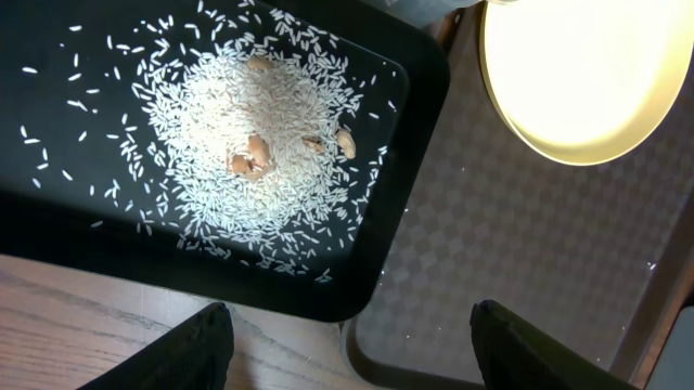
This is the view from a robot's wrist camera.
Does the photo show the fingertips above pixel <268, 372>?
Yes

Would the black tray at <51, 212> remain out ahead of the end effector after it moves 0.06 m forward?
Yes

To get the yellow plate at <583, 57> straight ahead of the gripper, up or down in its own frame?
up

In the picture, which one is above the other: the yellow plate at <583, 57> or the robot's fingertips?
The yellow plate at <583, 57>

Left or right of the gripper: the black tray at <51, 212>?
left

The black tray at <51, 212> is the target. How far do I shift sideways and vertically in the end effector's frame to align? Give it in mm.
181 left / 30 down

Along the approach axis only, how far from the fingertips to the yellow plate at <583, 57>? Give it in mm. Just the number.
225

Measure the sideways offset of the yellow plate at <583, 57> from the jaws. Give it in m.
0.185 right

